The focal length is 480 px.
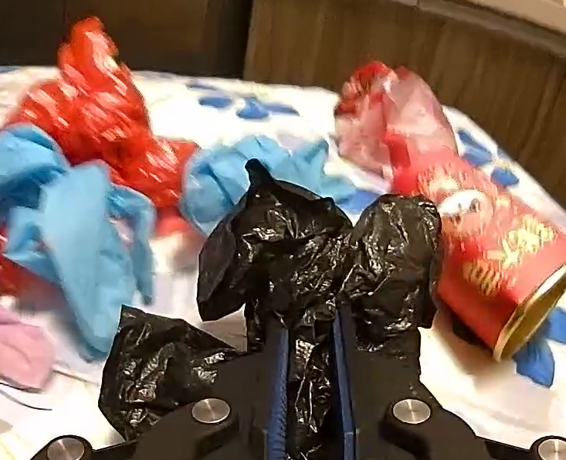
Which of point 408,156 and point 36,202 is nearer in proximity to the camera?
point 36,202

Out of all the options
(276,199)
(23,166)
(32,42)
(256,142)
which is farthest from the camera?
(32,42)

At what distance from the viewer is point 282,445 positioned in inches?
3.02

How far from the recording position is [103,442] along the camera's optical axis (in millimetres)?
127

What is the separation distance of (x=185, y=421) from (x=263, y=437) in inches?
0.55

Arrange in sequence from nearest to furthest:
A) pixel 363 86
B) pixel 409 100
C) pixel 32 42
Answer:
pixel 409 100 < pixel 363 86 < pixel 32 42

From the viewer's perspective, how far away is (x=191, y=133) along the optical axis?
1.015 feet

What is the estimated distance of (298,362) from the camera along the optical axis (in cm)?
11.1

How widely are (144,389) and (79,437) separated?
45 millimetres

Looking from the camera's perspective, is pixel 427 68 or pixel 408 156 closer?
pixel 408 156

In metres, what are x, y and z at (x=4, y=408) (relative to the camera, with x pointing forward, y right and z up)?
(0.127, -0.092, -0.059)

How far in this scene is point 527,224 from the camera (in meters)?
0.163

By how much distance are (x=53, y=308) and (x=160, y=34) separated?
762 mm

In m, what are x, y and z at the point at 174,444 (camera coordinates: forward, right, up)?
(0.071, -0.018, -0.036)

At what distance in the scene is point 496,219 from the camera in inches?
6.52

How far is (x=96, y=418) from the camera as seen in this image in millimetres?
133

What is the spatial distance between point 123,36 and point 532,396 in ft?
2.961

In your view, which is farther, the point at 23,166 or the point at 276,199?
the point at 23,166

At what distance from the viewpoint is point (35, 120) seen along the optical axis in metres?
0.195

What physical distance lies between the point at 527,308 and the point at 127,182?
0.567ft

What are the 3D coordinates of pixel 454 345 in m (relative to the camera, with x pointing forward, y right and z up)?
(0.179, 0.069, -0.048)

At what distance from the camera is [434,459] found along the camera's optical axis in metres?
0.065

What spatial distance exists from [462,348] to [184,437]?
13.9cm
